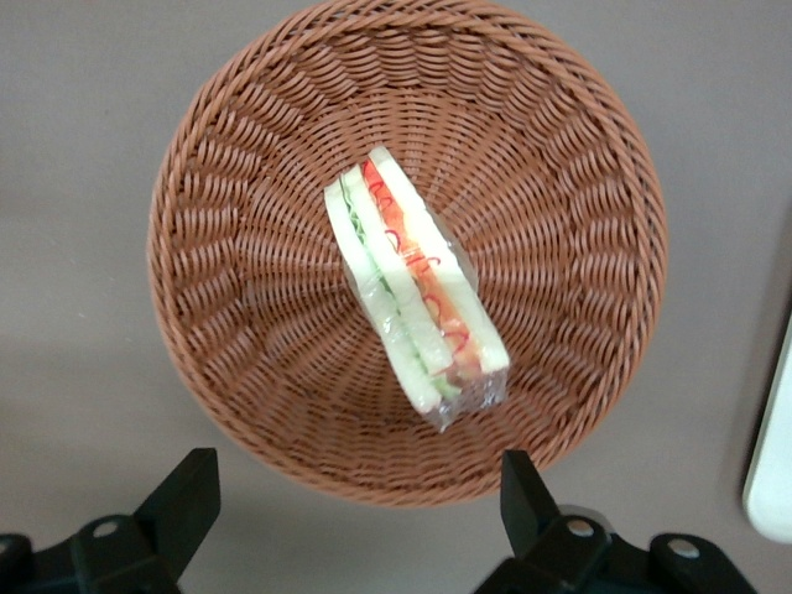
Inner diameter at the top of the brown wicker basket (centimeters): 27.5
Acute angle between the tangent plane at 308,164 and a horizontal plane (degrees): 7
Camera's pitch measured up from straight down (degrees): 12
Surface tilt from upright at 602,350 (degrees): 31
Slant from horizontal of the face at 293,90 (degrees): 64
